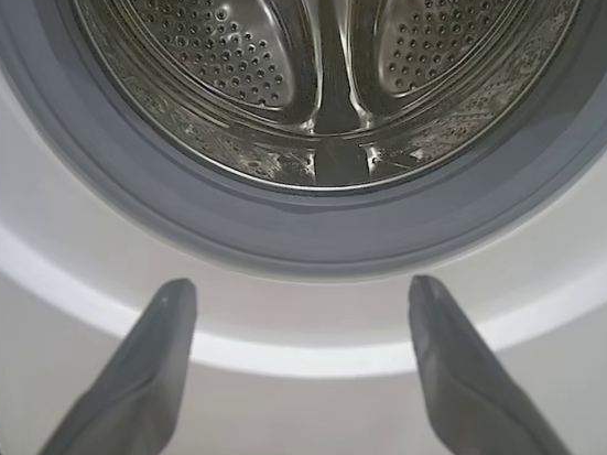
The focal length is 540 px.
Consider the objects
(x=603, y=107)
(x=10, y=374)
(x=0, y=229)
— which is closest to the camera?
(x=603, y=107)

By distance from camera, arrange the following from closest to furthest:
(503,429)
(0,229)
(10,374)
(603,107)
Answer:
(503,429) < (603,107) < (0,229) < (10,374)

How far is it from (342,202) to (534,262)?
13.5 cm

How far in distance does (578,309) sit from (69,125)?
0.333 m

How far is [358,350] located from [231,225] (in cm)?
13.7

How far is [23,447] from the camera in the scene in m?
0.458

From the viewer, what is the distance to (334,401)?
0.410 metres

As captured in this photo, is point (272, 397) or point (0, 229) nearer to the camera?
point (0, 229)

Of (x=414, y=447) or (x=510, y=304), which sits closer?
(x=510, y=304)

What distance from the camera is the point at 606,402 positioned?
1.340 feet

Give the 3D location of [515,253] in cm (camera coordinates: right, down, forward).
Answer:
(13.8, 1.7, 34.7)

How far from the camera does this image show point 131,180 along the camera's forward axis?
0.321 meters

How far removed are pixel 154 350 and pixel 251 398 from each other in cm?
34.0

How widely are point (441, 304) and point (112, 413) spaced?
0.055 metres

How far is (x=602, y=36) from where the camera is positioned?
0.278 meters

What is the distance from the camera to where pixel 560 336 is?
1.191ft

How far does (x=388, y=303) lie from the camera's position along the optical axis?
1.232 ft

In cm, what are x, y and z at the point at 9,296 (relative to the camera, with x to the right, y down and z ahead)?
(-19.0, 4.5, 34.9)

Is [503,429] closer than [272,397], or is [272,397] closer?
[503,429]

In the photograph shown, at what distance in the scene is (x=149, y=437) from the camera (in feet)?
0.262

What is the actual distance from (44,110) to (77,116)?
17 mm

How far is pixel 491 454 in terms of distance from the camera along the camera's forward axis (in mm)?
65

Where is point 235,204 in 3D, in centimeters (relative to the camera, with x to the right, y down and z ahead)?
(-4.5, -1.5, 36.1)
